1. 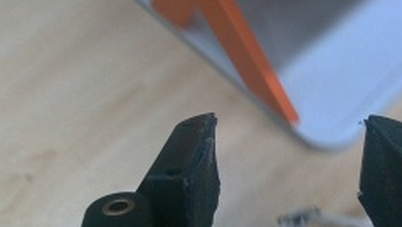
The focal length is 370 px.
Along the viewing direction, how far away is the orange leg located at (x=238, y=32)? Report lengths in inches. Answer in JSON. {"estimate_in": 7.3}
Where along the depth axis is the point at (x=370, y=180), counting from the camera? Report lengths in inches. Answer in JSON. {"estimate_in": 3.7}
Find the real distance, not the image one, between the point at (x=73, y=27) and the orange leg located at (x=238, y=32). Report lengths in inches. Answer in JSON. {"estimate_in": 6.6}
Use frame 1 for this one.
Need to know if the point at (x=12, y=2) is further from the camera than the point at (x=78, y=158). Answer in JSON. {"estimate": true}
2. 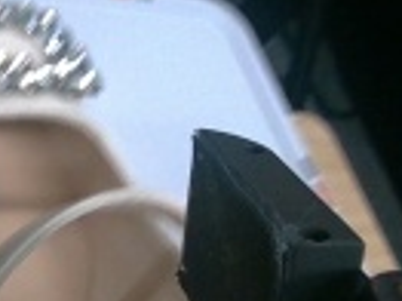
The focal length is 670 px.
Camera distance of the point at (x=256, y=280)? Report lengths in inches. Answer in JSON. {"estimate_in": 3.4}
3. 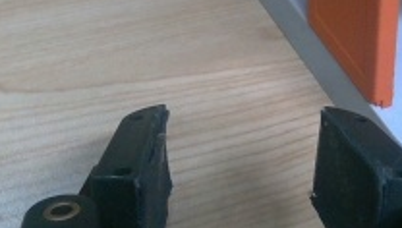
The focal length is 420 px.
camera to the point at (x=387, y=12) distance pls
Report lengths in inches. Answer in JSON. {"estimate_in": 4.5}
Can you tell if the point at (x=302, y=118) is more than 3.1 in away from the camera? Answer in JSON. {"estimate": true}
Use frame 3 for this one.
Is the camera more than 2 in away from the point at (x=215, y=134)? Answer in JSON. {"estimate": true}
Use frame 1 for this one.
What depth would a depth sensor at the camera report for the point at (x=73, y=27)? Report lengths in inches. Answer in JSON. {"estimate_in": 11.9}
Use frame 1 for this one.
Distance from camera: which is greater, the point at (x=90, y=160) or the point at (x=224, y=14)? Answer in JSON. {"estimate": "point at (x=90, y=160)"}
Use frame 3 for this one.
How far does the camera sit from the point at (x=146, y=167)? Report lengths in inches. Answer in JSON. {"estimate_in": 3.0}
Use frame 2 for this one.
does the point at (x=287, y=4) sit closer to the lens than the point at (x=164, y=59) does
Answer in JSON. {"estimate": false}
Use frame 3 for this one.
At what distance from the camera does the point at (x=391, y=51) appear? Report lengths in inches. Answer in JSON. {"estimate_in": 4.7}
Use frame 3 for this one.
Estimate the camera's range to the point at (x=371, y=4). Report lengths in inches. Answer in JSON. {"estimate_in": 4.5}
